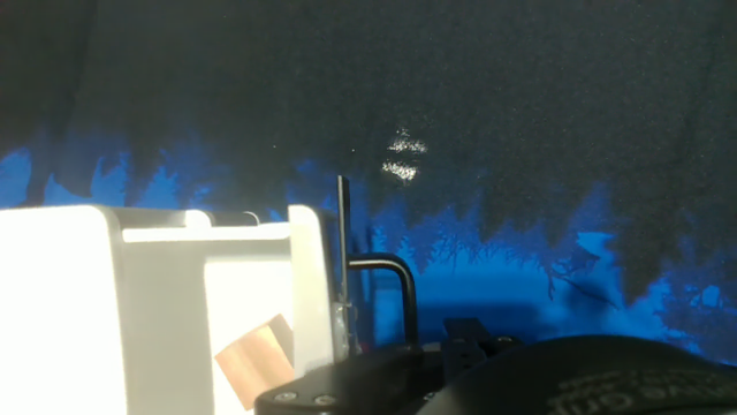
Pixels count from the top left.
Query: As seen in the photo, which lies farther from the camera: the handle @ (408, 295) or the point at (162, 197)?
A: the point at (162, 197)
B: the handle @ (408, 295)
Result: A
Query: Roughly how far is the handle @ (408, 295) from the point at (583, 129) in the actual scene?
A: 34.6 cm
B: 53.2 cm
C: 22.5 cm
Result: C
Query: What's the spatial distance between the point at (162, 197) and the point at (285, 218)?
A: 9.1 cm
B: 6.3 cm
Result: A
Query: If I'm looking through this camera, how far away is the point at (285, 218)?
A: 63.6 cm
B: 107.0 cm
C: 37.8 cm
D: 179.8 cm
Result: C
Query: If I'm looking through this camera, how far away is the point at (557, 312)?
A: 36.8 cm
B: 20.7 cm
Result: A
Query: Kindly provide the distance between the point at (557, 312) and the point at (266, 369).
A: 4.1 cm
B: 7.2 cm
C: 12.5 cm
D: 21.9 cm
Result: D
Query: State how much farther from the camera the point at (583, 129) is than the point at (266, 369).
A: 20.0 cm
B: 49.6 cm
C: 12.7 cm
D: 31.5 cm
Result: C
